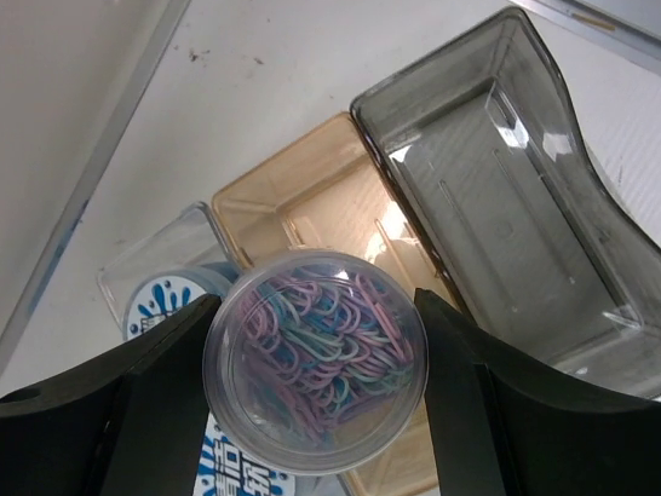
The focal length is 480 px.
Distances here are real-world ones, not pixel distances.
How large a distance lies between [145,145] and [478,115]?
0.692 ft

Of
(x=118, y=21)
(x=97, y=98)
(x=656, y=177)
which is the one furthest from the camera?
(x=97, y=98)

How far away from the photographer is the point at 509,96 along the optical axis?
245 mm

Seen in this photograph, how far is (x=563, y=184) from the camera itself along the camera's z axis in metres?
0.238

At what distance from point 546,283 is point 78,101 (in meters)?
0.296

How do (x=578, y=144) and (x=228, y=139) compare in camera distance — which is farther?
(x=228, y=139)

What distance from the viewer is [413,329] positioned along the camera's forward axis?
129 mm

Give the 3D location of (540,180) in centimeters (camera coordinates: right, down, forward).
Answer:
(10.9, -3.5, 24.5)

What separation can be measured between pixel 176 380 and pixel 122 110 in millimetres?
268

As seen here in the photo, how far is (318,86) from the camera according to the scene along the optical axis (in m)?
0.279

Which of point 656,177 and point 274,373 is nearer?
point 274,373

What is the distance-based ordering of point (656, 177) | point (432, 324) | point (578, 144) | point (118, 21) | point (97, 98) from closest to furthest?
point (432, 324), point (578, 144), point (656, 177), point (118, 21), point (97, 98)

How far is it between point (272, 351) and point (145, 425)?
0.041 metres

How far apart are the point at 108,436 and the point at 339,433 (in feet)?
0.219

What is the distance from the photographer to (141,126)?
12.48 inches

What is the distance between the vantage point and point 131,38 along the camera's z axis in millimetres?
304

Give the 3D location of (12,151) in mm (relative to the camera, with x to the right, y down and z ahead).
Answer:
(-186, -56, 279)

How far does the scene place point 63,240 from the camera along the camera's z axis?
1.108 ft

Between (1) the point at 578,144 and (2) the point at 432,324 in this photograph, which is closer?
(2) the point at 432,324

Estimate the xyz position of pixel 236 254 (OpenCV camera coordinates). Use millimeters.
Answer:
(-43, 3, 222)

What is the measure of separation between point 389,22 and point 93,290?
0.260m

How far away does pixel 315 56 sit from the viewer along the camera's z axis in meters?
0.279

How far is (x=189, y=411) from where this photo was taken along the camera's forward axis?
4.55 inches
